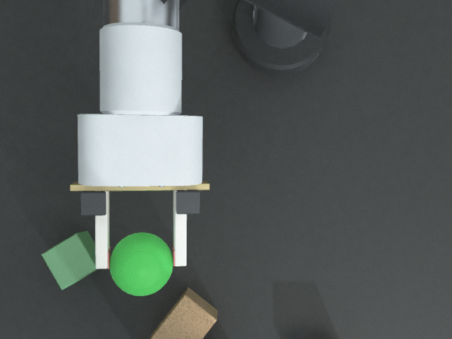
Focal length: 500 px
For the ball @ (141,264) versus the block @ (71,259), the deeper object is the block.
Along the camera's viewing axis, point (31,202) is 586 mm out.
The depth at point (269,24) is 505 mm.
The depth of point (168,332) is 528 mm.
